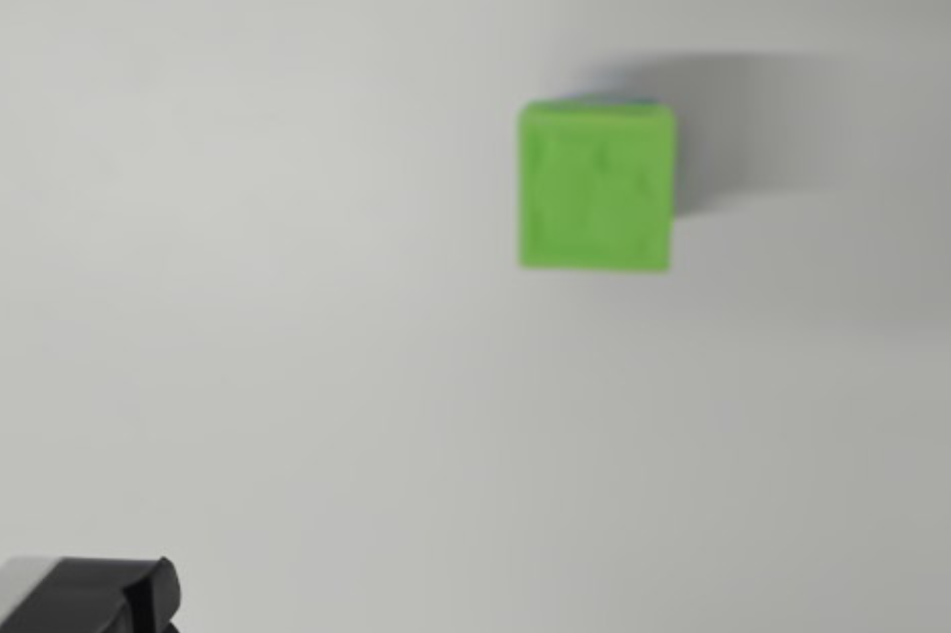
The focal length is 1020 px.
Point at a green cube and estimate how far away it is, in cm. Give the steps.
Location: (595, 156)
Opposite edges: (521, 185), (672, 185)
Size in the image = 672 - 521 = 151 px
Real size ≈ 5.3 cm
Depth = focal length · real size / size in the image = 1020 · 5.3 / 151 = 35.8 cm
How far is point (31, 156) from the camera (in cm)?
45.8
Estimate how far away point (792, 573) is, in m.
0.52
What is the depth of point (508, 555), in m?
0.51
